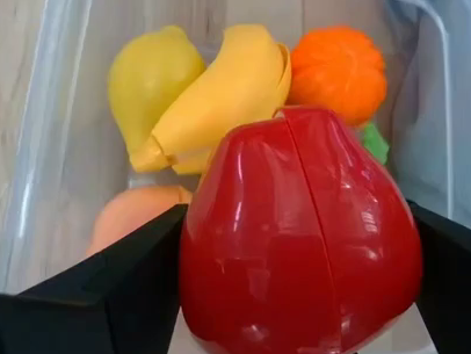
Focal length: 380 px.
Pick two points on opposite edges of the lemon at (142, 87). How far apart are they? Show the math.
Physical span ≈ 5.2 cm
Edge pixels: (117, 125), (182, 29)
Span in pixels = √((182 − 117)² + (125 − 29)²) = 116 px
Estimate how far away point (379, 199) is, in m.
0.078
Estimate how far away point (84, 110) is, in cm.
18.4
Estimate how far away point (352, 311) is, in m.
0.073
